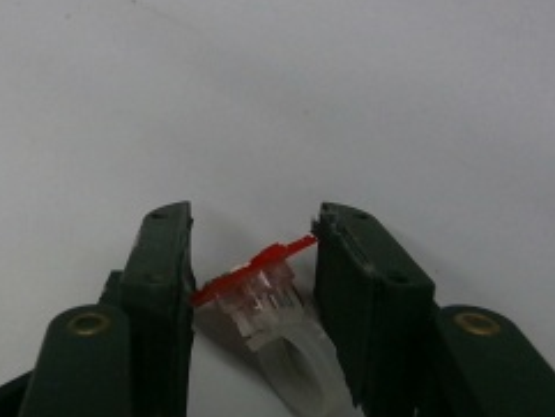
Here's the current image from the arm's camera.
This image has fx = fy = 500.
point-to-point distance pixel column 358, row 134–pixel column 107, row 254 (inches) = 3
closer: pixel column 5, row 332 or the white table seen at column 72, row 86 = pixel column 5, row 332
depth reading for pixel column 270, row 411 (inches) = 4
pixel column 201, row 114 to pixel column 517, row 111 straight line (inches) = 3
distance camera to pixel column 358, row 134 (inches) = 5
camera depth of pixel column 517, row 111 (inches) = 5
